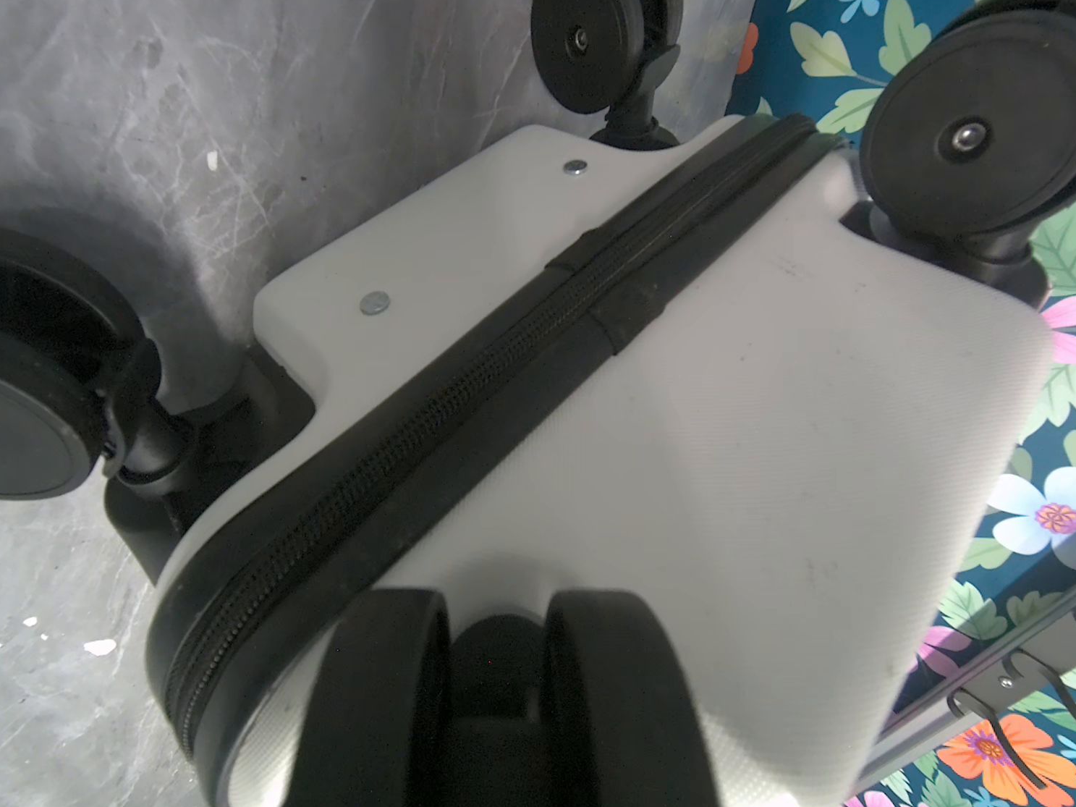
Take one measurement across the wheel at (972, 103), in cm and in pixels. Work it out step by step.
Physical span ≈ 5.8 cm
Edges: (925, 50), (1055, 195)
Span in pixels = sqrt((1055 - 925)^2 + (195 - 50)^2) = 195 px
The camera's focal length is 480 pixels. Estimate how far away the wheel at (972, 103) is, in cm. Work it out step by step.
Distance from the camera = focal length * physical span / span in pixels = 480 * 5.8 / 195 = 14.3 cm
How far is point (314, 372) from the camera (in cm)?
15.8
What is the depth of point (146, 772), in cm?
29.0
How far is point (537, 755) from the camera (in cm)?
7.0
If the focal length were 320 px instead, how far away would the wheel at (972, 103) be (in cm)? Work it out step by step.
Distance from the camera = focal length * physical span / span in pixels = 320 * 5.8 / 195 = 9.5 cm
